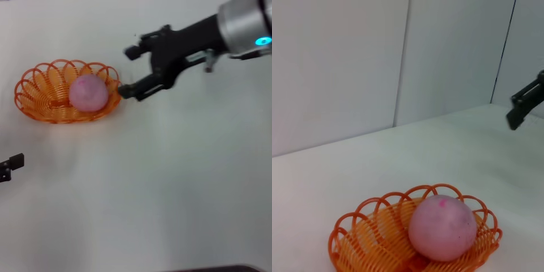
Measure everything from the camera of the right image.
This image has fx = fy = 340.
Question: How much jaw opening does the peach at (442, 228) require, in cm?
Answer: Width-wise, the peach at (442, 228) comes in at 6.2 cm.

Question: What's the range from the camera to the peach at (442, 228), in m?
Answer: The range from the camera to the peach at (442, 228) is 0.304 m.

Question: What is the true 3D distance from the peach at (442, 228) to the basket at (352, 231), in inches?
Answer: Measured in 3D, the distance from the peach at (442, 228) to the basket at (352, 231) is 3.1 in.

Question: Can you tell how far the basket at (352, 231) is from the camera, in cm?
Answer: From the lens, the basket at (352, 231) is about 30.1 cm away.

